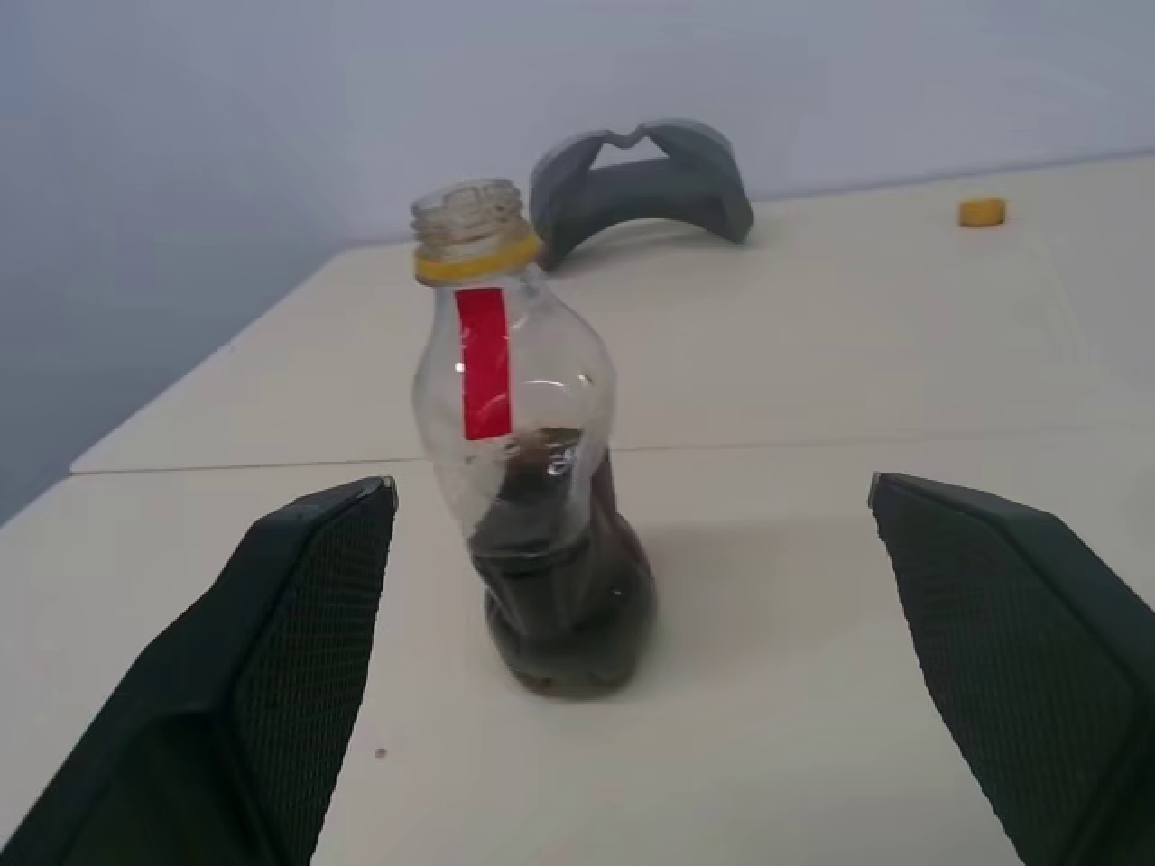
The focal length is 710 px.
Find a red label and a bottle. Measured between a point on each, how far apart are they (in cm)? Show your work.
Red label: pixel (488, 406), depth ~ 17.0 cm
Bottle: pixel (515, 374), depth ~ 17.1 cm
Gap across the image ~ 1.0 cm
Depth gap = 17.1 - 17.0 = 0.1 cm
Straight-line distance = sqrt(gap across the image**2 + depth gap**2) = sqrt(1.0**2 + 0.1**2) = 1.0 cm
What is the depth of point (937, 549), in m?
0.09
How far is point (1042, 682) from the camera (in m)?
0.07
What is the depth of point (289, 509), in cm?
8.2
